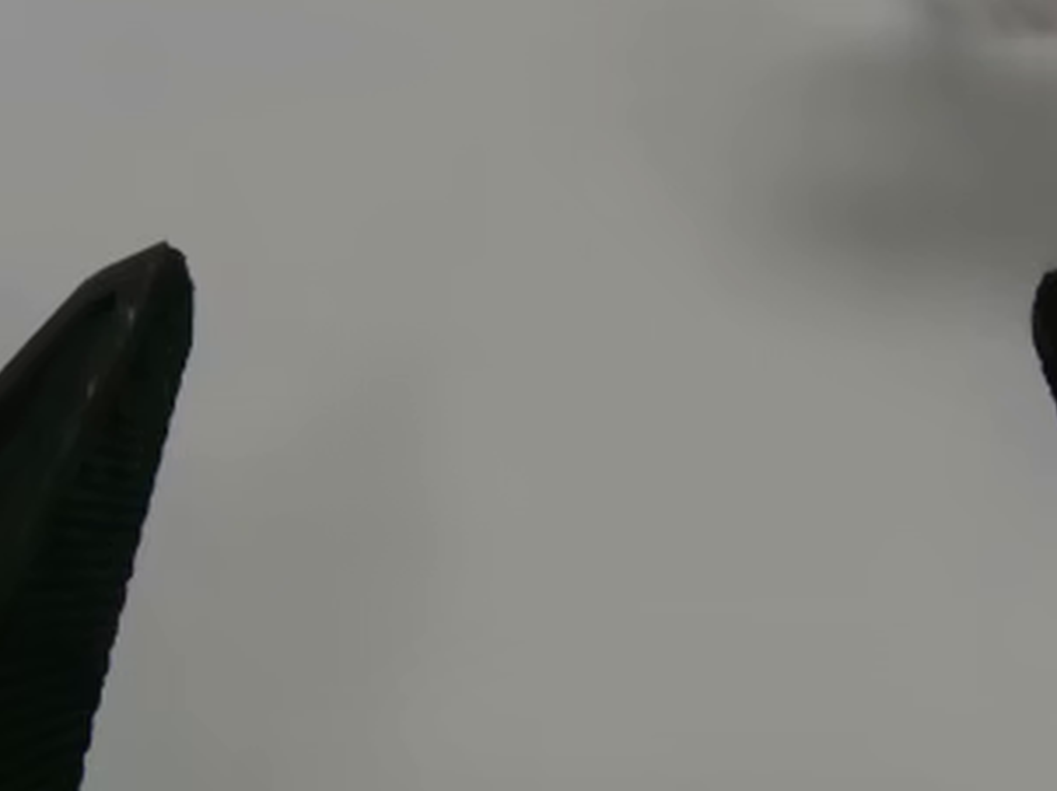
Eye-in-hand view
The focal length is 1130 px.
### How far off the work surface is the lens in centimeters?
22.9cm

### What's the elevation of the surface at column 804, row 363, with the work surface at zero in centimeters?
0.0cm

